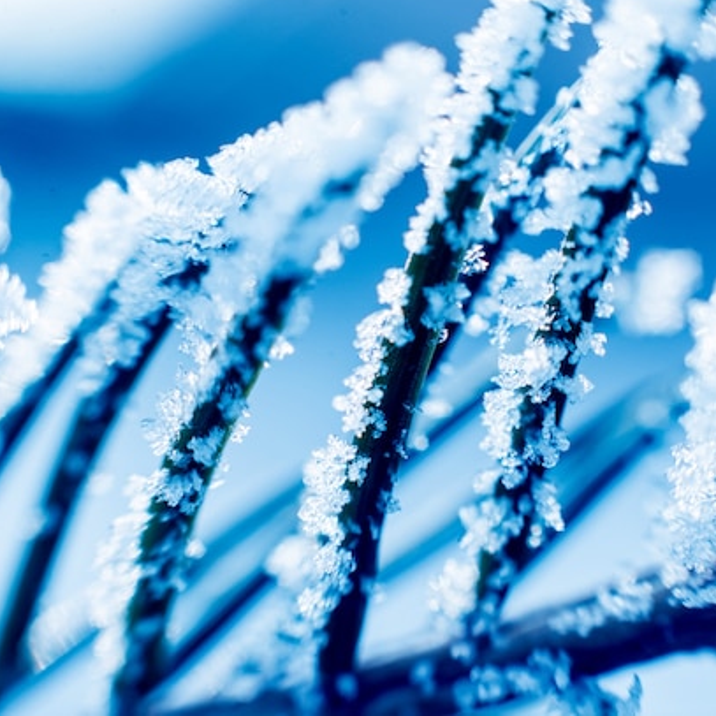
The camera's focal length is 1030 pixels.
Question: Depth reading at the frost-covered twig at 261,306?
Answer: 42 mm

